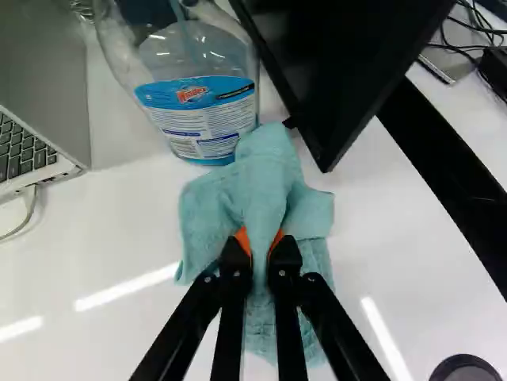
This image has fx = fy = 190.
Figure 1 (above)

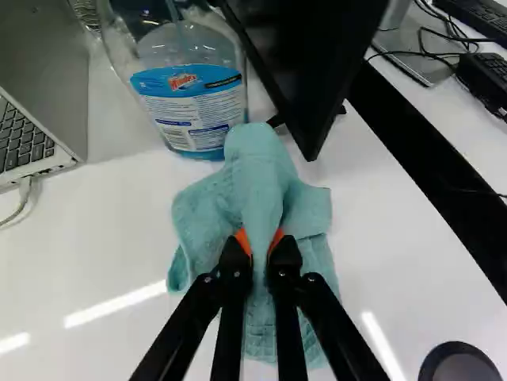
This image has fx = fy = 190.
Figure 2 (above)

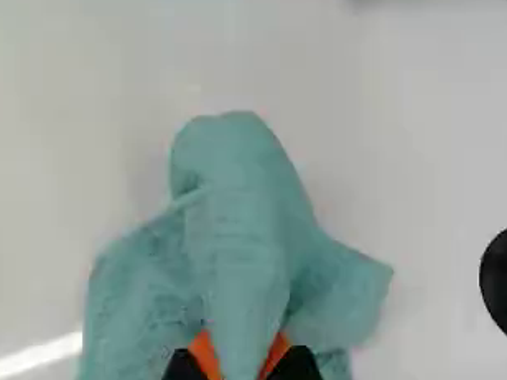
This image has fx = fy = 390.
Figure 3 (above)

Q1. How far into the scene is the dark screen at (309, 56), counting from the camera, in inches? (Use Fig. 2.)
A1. Approx. 5.7 in

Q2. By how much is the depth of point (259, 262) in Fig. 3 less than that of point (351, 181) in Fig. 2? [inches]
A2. 3.4 in

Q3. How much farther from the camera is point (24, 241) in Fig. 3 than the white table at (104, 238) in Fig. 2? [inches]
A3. 1.6 in

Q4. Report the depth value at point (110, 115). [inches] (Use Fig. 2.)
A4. Approx. 11.2 in

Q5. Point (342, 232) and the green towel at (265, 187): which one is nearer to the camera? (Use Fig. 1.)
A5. The green towel at (265, 187)

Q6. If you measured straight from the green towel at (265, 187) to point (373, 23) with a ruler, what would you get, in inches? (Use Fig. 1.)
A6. Approx. 4.6 in

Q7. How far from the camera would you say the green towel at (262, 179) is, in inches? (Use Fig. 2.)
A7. Approx. 6.5 in

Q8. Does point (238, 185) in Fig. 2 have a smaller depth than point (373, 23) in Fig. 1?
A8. No

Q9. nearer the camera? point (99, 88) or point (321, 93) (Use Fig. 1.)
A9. Point (321, 93)

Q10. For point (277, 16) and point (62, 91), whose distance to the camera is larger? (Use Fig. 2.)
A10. Point (62, 91)

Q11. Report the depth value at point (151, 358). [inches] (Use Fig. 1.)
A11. Approx. 3.2 in

